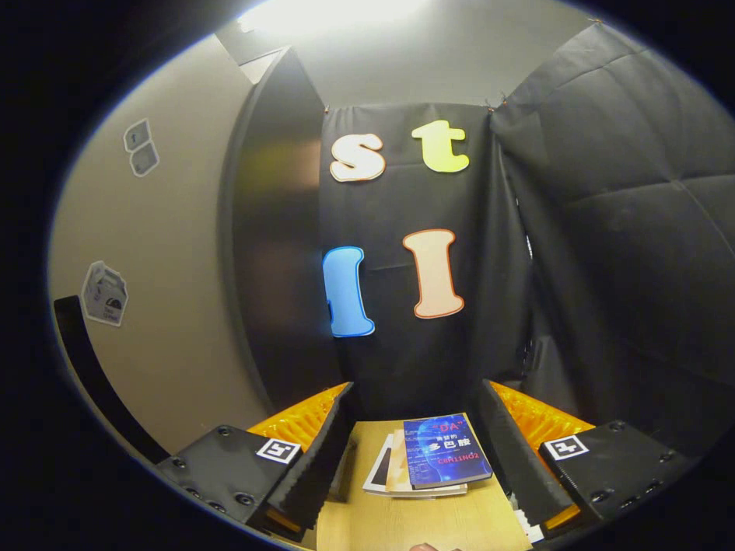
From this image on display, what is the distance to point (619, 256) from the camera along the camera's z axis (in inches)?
12.15

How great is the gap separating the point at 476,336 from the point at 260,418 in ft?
2.414

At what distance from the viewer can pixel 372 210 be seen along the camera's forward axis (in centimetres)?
79.1

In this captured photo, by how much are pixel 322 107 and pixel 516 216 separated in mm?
703

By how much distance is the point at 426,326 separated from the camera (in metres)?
0.783

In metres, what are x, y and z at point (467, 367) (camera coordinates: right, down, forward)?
(0.347, 0.377, 0.785)

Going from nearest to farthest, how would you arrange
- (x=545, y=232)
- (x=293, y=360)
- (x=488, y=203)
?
(x=293, y=360) < (x=545, y=232) < (x=488, y=203)

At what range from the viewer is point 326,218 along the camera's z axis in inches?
30.80

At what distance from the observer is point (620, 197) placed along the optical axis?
0.902ft

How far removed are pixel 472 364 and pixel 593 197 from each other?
720 mm

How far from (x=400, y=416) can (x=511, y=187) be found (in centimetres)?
102.4

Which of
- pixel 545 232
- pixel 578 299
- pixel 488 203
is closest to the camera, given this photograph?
pixel 578 299

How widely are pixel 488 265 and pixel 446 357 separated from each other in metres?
0.390

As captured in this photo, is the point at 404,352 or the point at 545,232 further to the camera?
the point at 404,352

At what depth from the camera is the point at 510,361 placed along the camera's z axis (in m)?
0.702

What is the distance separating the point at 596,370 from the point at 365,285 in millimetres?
732

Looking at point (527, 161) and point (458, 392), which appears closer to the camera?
point (527, 161)

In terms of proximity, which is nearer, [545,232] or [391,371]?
[545,232]

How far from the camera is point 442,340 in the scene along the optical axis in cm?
78.3

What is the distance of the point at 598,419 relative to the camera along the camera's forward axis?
32.9 centimetres

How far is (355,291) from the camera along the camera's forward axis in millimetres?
743

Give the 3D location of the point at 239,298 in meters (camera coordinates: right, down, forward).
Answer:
(-0.148, 0.027, 0.258)

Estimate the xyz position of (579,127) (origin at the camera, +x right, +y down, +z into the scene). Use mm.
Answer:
(469, -421, 325)
